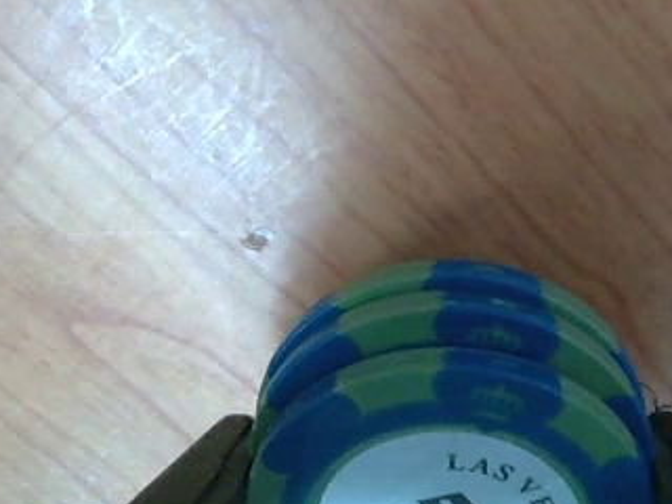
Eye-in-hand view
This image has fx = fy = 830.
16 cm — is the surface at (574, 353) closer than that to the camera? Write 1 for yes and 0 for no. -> 1
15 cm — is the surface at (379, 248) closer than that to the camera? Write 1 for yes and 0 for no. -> 1
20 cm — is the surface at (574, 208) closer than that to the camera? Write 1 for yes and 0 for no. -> 1
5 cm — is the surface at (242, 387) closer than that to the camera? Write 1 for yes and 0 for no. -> 0
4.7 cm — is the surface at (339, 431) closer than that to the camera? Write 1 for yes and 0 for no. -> 0
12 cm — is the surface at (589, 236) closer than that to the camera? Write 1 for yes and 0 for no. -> 1
